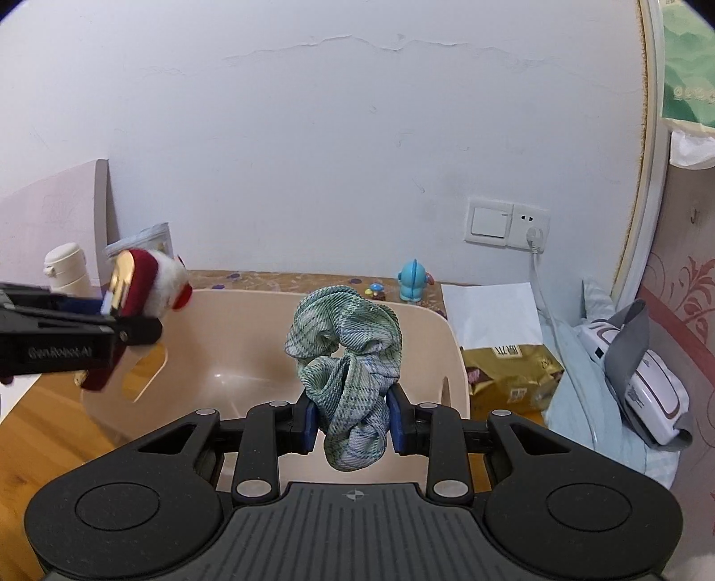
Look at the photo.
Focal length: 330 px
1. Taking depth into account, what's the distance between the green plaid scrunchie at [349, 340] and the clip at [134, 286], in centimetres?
Just about 14.5 centimetres.
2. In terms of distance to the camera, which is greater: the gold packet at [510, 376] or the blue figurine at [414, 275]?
Looks like the blue figurine.
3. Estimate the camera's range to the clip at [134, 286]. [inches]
6.9 inches or so.
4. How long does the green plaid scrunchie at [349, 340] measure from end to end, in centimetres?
About 6.9 centimetres, I think.
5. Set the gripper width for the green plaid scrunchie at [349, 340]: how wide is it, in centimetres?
Probably around 4.1 centimetres.
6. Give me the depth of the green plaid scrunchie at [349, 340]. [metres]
I'd say 0.130 metres.
